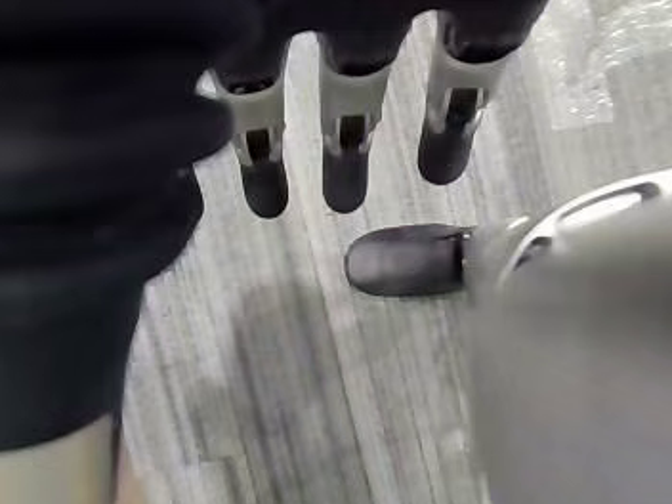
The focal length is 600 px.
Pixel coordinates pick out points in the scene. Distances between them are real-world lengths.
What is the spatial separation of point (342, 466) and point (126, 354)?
0.56 m

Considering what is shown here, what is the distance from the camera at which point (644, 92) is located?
63.7 cm

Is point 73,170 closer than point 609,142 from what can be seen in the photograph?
Yes

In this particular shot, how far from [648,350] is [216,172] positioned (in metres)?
0.50

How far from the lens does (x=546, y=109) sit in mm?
635

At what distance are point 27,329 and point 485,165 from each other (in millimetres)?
620

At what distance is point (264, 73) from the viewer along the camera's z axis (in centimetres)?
12.2

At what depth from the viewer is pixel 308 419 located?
1.953ft

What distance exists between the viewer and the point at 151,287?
23.74 inches

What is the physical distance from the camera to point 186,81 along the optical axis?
0.06m

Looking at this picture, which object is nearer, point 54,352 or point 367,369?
point 54,352

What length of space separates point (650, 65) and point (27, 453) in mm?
683

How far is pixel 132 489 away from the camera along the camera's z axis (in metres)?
0.58

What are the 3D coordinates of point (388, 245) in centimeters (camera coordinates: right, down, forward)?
(5.0, -0.5, 61.0)

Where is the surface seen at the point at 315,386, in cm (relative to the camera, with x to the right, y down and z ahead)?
(-1.9, 13.5, 59.9)

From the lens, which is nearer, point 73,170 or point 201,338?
point 73,170

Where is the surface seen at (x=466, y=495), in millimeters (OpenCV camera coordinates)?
(130, 242, 595)

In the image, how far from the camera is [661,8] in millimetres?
641

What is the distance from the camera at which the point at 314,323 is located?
604mm

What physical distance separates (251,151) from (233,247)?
1.485 ft

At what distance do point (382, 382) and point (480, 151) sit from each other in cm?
24.5
